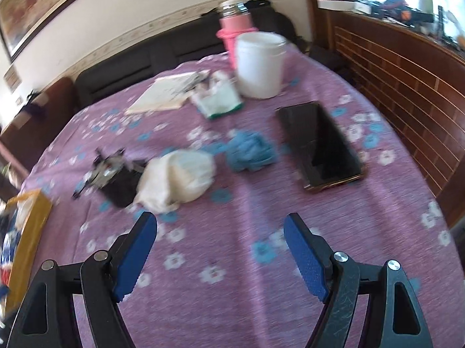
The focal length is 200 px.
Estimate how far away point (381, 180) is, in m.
0.17
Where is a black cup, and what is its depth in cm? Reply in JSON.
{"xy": [117, 183], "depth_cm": 23.5}
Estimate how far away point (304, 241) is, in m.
0.08
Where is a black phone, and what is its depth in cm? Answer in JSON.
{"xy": [319, 144], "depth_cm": 23.4}
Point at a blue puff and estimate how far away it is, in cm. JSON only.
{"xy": [249, 150], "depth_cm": 22.3}
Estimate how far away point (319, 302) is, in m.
0.12
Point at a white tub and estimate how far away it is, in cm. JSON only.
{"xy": [261, 65], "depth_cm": 30.2}
